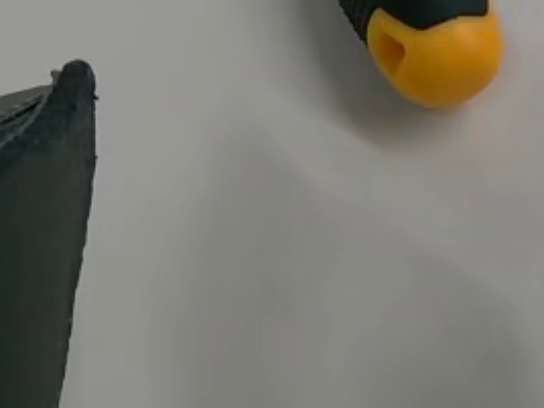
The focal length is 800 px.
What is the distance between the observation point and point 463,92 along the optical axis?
13.4 cm

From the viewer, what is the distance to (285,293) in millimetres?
128

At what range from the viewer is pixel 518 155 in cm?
13.0

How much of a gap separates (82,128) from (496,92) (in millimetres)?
79

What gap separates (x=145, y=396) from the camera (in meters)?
0.123

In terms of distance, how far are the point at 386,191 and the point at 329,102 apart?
0.069 feet

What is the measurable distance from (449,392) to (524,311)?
0.056 ft

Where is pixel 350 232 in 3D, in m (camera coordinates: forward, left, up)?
(0.131, -0.013, -0.004)

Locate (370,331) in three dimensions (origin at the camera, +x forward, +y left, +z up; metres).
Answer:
(0.122, -0.015, -0.019)

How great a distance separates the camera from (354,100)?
0.468 ft

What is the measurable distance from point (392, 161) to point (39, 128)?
7.1 centimetres

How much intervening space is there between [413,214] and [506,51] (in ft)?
0.124

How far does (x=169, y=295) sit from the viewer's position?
0.130 metres

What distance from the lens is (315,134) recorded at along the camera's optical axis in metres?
0.140

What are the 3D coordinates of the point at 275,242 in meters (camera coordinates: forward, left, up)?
(0.132, -0.001, -0.006)

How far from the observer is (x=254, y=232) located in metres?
0.134

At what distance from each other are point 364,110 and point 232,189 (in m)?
0.028

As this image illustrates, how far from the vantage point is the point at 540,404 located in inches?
4.42
